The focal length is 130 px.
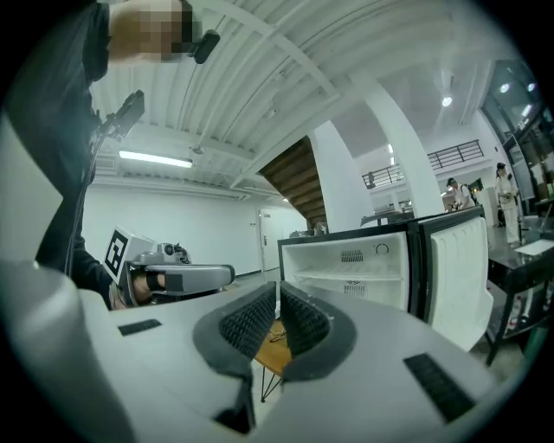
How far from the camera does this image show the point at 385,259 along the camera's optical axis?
39.3 centimetres

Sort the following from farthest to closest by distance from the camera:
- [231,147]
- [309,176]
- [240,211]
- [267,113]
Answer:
1. [240,211]
2. [309,176]
3. [231,147]
4. [267,113]

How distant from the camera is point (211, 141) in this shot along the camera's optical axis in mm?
1832

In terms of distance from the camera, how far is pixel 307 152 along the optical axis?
2.141 m

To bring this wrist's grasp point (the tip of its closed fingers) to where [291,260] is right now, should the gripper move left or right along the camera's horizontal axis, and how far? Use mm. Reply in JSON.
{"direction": "right", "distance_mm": 67}

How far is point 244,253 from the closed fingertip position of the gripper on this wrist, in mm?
3797

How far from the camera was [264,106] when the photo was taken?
1442 millimetres

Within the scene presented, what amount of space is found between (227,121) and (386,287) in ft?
7.832

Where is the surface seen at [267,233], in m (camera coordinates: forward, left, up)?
(4.315, 0.273, -0.461)

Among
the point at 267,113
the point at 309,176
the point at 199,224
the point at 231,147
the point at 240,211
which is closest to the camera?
the point at 267,113

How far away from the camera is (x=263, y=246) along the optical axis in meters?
4.104

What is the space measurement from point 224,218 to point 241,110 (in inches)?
105.88

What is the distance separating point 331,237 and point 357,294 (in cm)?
34.0

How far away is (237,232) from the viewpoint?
12.008 ft

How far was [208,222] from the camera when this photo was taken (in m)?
3.182

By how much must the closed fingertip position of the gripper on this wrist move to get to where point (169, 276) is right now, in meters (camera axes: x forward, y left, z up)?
(0.012, 0.116, -0.013)

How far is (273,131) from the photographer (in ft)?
6.199

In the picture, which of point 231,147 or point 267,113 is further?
point 231,147

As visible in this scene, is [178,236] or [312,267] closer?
[312,267]

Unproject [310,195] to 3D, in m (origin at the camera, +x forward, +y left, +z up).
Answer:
(2.885, -0.778, 0.553)

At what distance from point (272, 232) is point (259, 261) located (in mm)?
1081

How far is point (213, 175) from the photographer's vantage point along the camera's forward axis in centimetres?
293.1

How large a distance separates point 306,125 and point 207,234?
10.382 feet

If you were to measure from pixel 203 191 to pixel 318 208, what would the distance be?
9.405 feet

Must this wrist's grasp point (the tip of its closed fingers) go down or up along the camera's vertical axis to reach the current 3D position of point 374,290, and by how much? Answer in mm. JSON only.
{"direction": "down", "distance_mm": 229}

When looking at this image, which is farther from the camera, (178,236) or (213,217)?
(213,217)

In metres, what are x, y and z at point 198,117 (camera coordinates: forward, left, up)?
(1.393, 1.087, 1.437)
